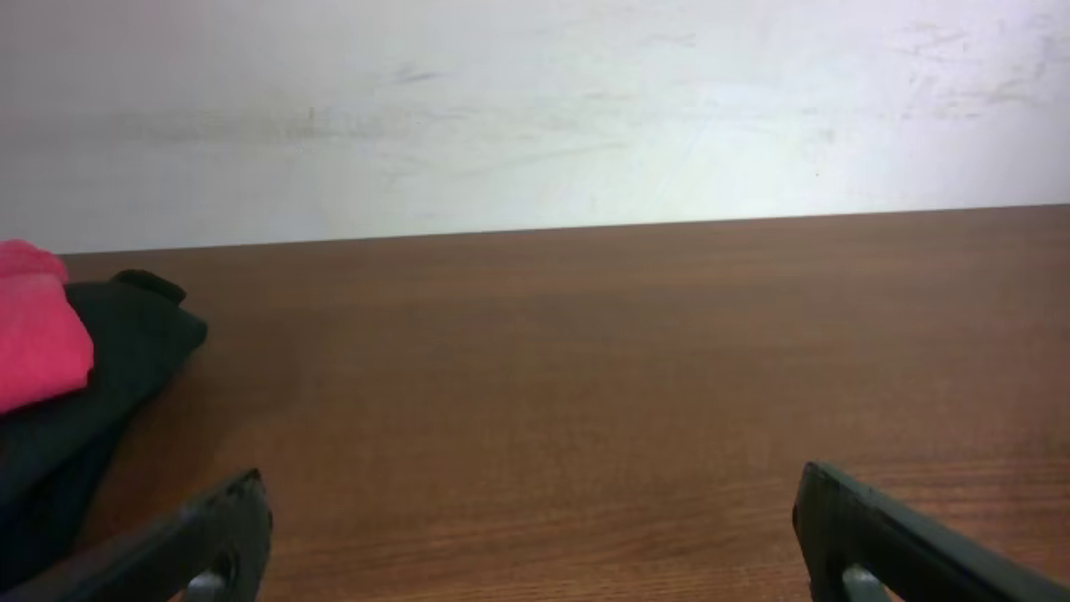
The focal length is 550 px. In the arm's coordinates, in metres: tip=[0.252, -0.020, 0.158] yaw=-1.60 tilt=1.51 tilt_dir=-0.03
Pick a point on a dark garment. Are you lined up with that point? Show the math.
Dark garment: pixel (61, 435)
Going straight down, the gripper lands: below the picture
Error right in the picture ≈ -0.230 m
Error up in the picture ≈ 0.126 m
Picture right, in the arm's axes = (cos(yaw), sin(yaw)) = (cos(-1.60), sin(-1.60)) = (-0.029, -1.000)
Picture up, in the arm's axes = (-sin(yaw), cos(yaw)) = (1.000, -0.029)
Move = error right × picture right + error up × picture up = -0.230 × (-0.029, -1.000) + 0.126 × (1.000, -0.029) = (0.133, 0.226) m
Goal = tip + move = (0.252, -0.020) + (0.133, 0.226) = (0.385, 0.206) m
Distance to move = √(0.133² + 0.226²) = 0.262 m
Lined up (within 0.02 m)? 0.262 ≥ 0.02, so no
